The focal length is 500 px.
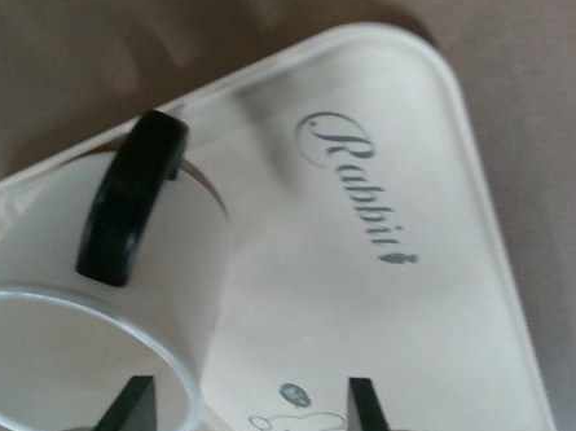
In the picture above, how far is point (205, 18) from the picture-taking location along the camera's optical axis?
0.177 m

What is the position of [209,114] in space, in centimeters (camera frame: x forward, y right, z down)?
(19.4, -3.1, -3.9)

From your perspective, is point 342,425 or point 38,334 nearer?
point 38,334

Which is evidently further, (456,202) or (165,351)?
(456,202)

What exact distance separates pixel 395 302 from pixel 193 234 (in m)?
0.115

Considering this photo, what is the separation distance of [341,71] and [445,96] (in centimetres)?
3.8

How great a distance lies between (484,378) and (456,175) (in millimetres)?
142

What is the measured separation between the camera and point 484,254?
0.225m

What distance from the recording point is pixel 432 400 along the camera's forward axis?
300mm

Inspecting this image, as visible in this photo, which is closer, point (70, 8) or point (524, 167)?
point (70, 8)

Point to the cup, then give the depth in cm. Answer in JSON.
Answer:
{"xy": [58, 326], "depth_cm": 20.7}

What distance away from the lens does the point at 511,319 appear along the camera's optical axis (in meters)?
0.248

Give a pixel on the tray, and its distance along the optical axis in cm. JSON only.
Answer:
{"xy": [381, 299], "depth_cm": 25.1}

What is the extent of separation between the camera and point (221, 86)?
185 millimetres

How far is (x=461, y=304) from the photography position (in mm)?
247

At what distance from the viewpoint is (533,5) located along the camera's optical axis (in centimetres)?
16.5

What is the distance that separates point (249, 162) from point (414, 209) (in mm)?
73

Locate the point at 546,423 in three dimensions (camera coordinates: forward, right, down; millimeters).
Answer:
(299, 156, 125)

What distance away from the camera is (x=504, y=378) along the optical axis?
10.98 inches
